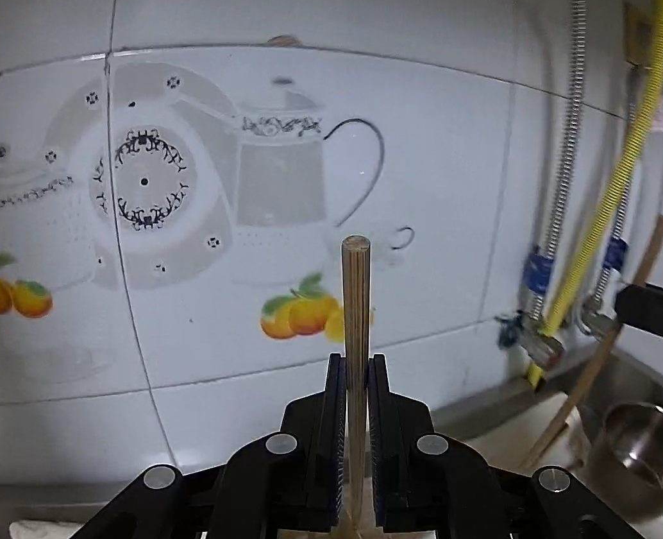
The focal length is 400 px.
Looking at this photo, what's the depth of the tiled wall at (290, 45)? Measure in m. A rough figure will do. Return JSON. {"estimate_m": 0.23}
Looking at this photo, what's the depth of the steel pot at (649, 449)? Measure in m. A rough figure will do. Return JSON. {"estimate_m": 0.40}
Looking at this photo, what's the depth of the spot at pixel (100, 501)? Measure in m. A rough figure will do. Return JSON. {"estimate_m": 0.28}
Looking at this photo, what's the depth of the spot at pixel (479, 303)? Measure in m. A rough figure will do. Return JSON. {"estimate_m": 0.39}
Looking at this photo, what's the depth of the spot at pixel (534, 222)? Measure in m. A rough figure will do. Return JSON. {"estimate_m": 0.38}
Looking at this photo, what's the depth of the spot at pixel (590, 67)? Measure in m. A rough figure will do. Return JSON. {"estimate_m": 0.34}
